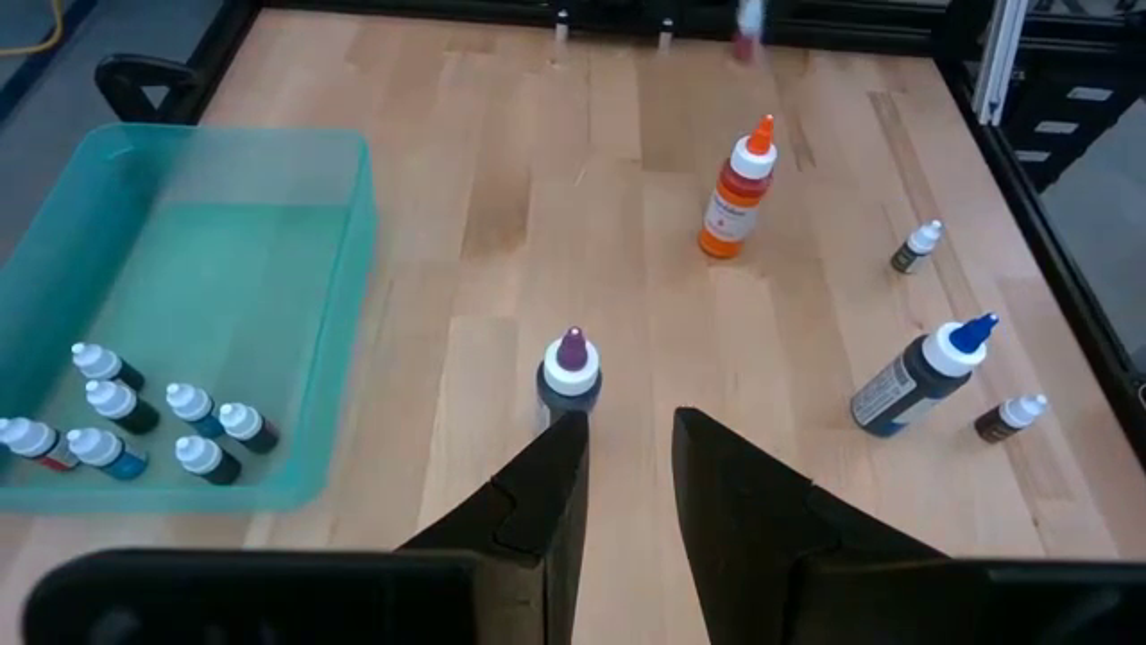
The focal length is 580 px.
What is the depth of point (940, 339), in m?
0.311
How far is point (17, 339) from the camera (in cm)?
33.1
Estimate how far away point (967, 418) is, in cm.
39.2
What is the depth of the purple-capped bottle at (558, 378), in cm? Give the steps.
Real span ≈ 3.3 cm
Opposite edges: (536, 380), (600, 375)
Span in the image = √((600 − 536)² + (380 − 375)²) = 64 px
Depth = focal length × real span ÷ span in the image = 580 × 3.3 ÷ 64 = 29.9 cm
